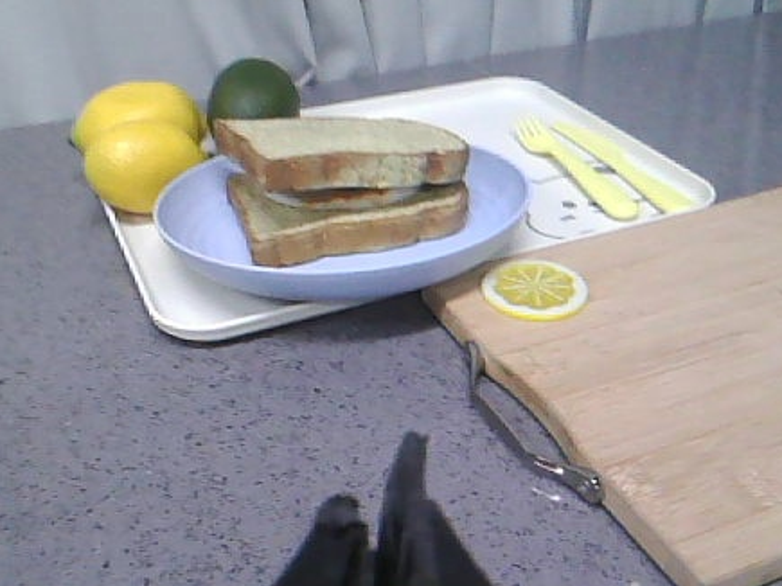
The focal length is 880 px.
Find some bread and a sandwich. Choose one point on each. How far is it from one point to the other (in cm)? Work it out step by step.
Bread: at (286, 234), depth ≈ 49.4 cm
Sandwich: at (326, 186), depth ≈ 48.7 cm
Offset across the image ≈ 3.4 cm
Depth offset = 49.4 − 48.7 = 0.7 cm
Straight-line distance = √(offset across the image² + depth offset²) = √(3.4² + 0.7²) = 3.5 cm
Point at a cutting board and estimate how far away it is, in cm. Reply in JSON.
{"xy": [754, 378], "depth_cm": 42.0}
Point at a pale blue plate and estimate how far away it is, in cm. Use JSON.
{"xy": [198, 225], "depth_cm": 55.7}
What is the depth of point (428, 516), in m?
0.112
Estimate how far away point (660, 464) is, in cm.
37.2
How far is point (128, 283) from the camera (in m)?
0.528
